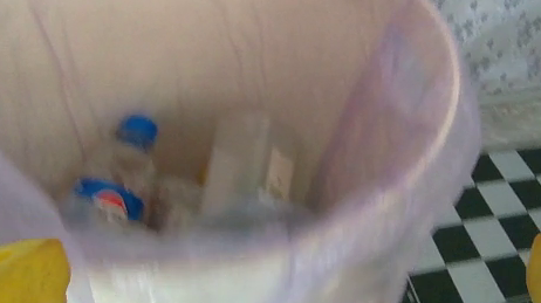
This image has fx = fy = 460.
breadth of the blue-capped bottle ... 54 mm
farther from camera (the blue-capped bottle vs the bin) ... the blue-capped bottle
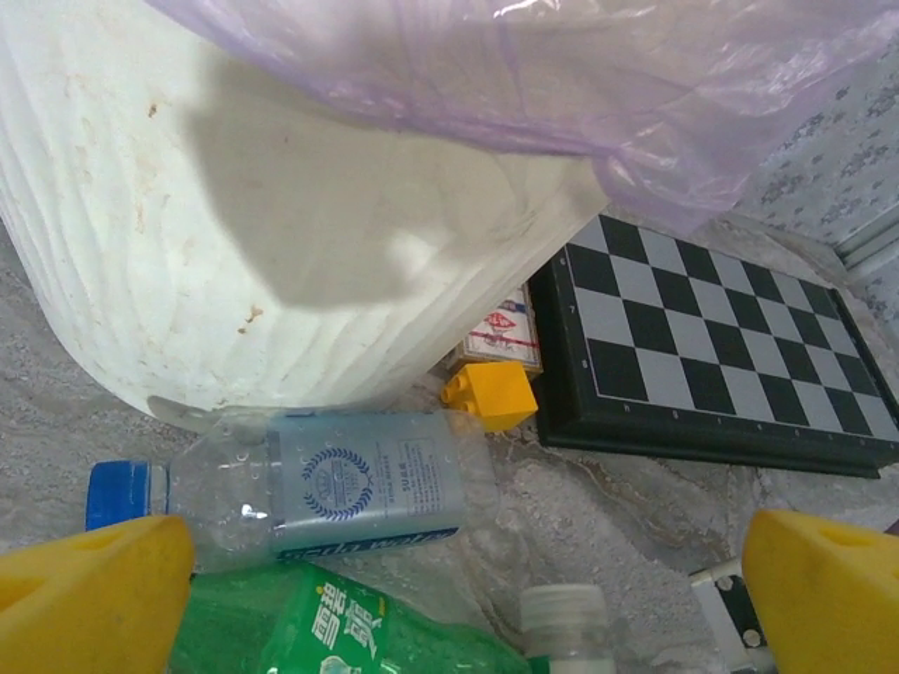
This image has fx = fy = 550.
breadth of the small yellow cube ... 53 mm
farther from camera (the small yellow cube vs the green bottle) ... the small yellow cube
